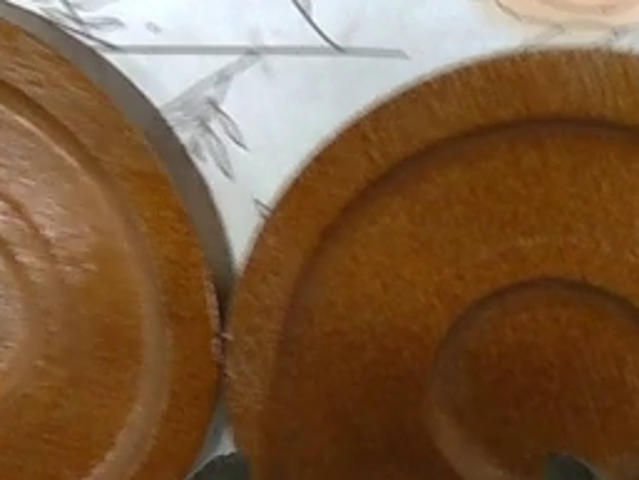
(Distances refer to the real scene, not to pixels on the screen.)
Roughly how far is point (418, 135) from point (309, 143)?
0.076 ft

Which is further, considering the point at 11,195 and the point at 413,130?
the point at 11,195

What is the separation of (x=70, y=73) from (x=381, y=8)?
0.050 m

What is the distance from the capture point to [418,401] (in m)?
0.160

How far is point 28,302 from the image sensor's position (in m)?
0.178

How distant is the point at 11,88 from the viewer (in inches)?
6.57

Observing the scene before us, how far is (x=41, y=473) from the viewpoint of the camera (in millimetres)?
182

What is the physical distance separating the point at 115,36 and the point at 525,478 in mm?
100

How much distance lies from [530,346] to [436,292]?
18 mm

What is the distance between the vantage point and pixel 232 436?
0.576 feet

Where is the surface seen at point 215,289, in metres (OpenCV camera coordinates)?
(-0.017, 0.009, 0.166)

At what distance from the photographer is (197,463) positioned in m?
0.174

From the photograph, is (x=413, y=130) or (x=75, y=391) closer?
(x=413, y=130)

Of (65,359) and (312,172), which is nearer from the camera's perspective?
(312,172)

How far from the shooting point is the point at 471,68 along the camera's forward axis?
0.469 ft

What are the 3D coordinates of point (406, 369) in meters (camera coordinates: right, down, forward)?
(0.014, 0.021, 0.159)

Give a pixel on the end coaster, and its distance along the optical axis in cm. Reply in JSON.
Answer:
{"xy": [578, 371], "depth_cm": 15.4}

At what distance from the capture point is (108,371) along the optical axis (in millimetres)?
175
